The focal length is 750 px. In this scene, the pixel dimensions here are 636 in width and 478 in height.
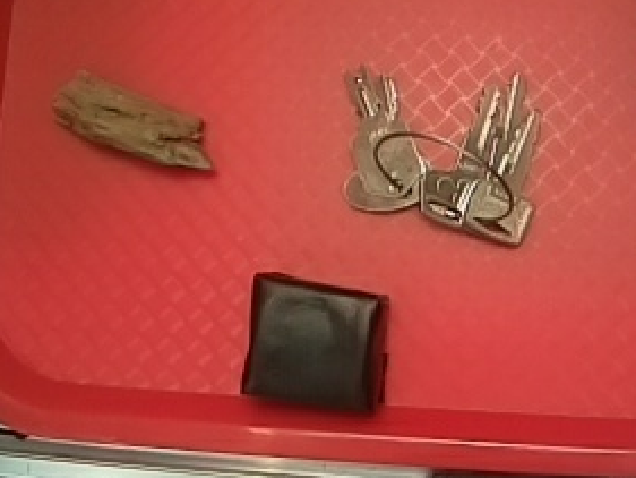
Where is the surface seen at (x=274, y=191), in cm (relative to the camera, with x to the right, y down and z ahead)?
(-1.6, -1.8, 28.8)

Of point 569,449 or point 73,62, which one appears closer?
point 569,449

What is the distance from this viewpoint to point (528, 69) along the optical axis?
27.9 cm

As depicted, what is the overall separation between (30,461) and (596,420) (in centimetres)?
21.7

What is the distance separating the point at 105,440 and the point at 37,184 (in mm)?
103

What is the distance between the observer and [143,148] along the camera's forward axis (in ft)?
0.93

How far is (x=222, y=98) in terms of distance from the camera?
0.29 metres

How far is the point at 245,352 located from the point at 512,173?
0.12 metres

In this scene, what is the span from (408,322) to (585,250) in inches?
2.80

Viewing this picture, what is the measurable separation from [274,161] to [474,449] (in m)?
0.13

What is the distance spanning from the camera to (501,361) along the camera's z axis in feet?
0.89

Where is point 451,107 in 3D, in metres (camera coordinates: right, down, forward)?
(0.050, -0.050, 0.281)

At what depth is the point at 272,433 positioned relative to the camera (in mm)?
265

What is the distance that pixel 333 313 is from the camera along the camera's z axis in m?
0.26

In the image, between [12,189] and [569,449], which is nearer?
[569,449]

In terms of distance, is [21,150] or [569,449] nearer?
[569,449]

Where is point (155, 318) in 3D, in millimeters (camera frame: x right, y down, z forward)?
(-62, 30, 291)

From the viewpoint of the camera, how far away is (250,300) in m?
0.29

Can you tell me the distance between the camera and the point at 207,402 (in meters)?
0.28

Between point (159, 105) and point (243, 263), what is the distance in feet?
0.22

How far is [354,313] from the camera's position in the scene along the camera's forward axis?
0.26m
